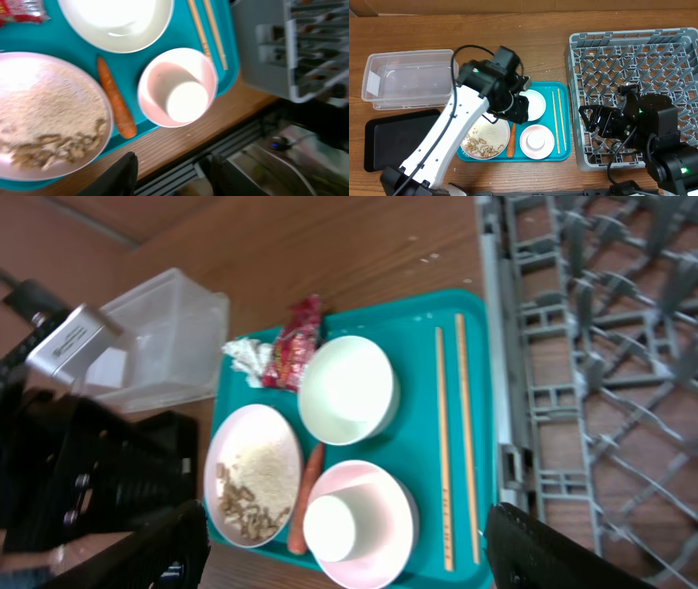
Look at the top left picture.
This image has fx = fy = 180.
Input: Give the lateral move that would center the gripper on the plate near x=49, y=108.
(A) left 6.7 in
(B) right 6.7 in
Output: A
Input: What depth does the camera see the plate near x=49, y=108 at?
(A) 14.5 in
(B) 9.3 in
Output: B
